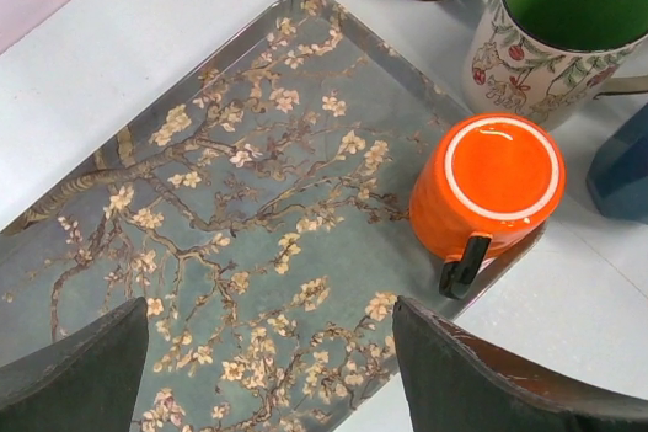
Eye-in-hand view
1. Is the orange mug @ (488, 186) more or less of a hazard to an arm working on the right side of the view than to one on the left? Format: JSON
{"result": "more"}
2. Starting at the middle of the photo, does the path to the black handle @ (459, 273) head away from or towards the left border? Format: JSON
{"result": "away from"}
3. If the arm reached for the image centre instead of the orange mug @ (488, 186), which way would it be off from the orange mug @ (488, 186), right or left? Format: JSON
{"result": "left"}
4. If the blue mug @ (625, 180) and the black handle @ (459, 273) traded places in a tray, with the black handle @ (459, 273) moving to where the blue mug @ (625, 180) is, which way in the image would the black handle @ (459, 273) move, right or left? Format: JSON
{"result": "right"}
